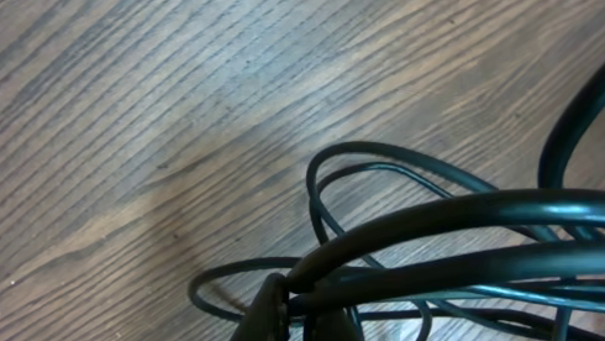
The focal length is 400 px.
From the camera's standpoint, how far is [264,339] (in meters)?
0.064

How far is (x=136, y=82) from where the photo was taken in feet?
0.734

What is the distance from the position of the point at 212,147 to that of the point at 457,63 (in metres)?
0.158

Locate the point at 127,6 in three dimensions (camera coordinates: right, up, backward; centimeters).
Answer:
(-9.7, 9.1, -21.9)

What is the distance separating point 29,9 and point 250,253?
18.3cm

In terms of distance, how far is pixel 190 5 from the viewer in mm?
223

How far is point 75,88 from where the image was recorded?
0.722ft

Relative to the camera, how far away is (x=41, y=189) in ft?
0.734

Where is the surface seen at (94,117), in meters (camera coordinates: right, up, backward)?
(-0.117, 0.029, -0.223)

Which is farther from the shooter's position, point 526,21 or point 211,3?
point 526,21

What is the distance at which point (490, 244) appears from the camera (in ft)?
0.878

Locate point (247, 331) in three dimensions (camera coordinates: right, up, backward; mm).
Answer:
(-9, -26, -67)

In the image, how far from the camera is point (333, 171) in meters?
0.244

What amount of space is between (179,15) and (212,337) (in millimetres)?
191

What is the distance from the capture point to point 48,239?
22.7cm

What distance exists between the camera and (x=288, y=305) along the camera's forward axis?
0.082 metres

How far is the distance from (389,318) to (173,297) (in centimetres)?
13.5

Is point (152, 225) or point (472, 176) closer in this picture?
point (152, 225)

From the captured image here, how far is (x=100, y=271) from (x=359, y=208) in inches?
6.17

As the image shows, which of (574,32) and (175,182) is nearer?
(175,182)

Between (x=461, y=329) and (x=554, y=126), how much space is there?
5.60 inches
